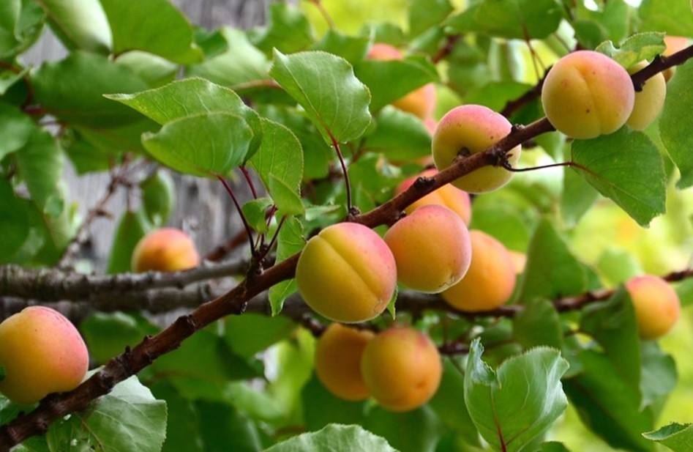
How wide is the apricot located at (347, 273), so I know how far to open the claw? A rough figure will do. It measures about 0.04 metres.
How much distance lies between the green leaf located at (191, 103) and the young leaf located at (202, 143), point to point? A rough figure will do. 0.03 metres or so.
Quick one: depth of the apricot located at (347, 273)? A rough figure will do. That's 0.58 metres.
